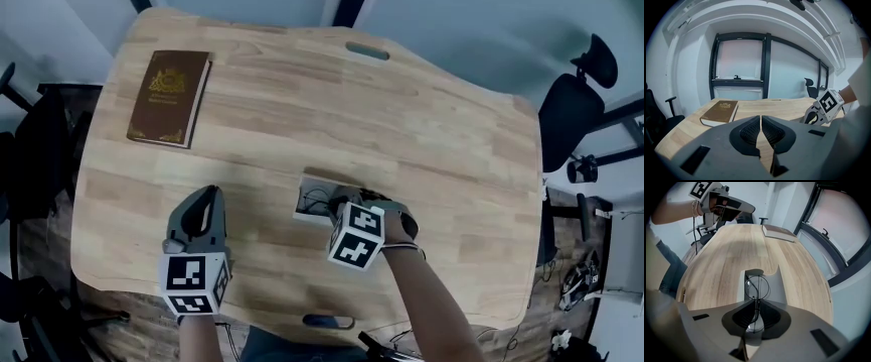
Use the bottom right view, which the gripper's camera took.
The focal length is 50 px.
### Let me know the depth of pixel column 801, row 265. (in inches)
7.8in.

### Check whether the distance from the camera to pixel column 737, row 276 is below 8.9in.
Yes.

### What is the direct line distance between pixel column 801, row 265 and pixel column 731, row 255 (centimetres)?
29.0cm.

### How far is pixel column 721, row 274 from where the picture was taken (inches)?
5.3in.

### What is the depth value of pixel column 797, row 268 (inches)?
7.3in.

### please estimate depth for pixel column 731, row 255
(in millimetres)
173mm.

